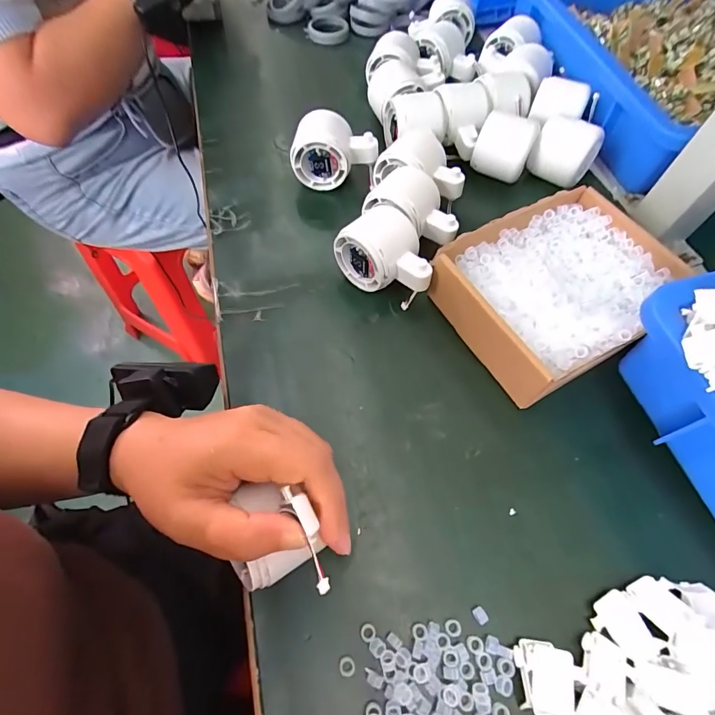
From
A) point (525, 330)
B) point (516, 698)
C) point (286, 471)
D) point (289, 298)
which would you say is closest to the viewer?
point (286, 471)

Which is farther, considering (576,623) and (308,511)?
(576,623)

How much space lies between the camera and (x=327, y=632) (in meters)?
0.245

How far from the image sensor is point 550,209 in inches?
13.91

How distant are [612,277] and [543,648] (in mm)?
275

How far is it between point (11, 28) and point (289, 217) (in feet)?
1.036

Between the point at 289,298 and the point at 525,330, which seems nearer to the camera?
the point at 525,330

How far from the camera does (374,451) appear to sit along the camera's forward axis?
0.974 ft

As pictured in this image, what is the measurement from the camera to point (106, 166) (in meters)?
0.615

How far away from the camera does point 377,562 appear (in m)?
0.263

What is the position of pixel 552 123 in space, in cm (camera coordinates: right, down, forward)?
(19.2, -23.1, 40.1)

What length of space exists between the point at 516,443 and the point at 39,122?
579 mm

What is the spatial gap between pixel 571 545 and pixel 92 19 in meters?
0.730

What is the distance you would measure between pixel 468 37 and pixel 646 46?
21.4 cm

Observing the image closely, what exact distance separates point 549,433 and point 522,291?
0.368ft

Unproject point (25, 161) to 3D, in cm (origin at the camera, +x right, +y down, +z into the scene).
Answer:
(-47.7, -28.2, 58.0)

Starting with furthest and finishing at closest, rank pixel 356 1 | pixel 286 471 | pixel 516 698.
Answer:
pixel 356 1
pixel 516 698
pixel 286 471

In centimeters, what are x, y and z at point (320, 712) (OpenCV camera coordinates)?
(-2.0, 19.6, 22.5)

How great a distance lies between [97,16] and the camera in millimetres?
475

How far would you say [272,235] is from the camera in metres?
0.469

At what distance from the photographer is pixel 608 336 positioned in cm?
29.3

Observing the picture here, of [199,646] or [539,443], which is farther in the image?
[199,646]

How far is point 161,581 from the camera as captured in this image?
0.362 meters
